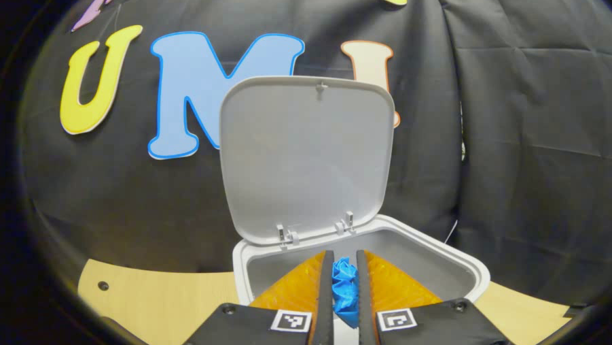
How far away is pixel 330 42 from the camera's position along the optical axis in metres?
0.573

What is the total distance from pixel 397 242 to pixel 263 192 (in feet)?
0.662

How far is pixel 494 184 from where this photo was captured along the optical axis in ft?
2.005

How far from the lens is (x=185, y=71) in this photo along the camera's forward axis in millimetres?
443

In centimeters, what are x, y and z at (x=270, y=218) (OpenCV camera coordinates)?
(-4.8, 6.8, 27.6)

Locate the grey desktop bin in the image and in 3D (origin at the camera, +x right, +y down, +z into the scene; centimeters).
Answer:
(458,270), at (16.3, 13.2, 17.7)

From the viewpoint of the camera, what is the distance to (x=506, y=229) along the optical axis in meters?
0.548

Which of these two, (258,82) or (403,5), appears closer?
(258,82)

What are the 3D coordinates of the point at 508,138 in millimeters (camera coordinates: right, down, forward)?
(749, -128, 540)

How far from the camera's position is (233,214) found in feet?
0.845

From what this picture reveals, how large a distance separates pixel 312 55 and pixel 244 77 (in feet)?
0.728

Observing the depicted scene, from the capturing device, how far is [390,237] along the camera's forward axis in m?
0.295

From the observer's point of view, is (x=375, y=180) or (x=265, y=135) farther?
(x=375, y=180)

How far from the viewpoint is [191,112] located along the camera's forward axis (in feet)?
1.572

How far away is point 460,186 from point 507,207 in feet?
0.822

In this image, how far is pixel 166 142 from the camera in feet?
1.537

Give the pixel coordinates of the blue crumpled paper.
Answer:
(345, 290)

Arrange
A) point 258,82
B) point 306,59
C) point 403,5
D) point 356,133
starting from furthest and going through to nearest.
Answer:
1. point 403,5
2. point 306,59
3. point 356,133
4. point 258,82

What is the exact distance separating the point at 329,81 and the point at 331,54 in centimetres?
44.8
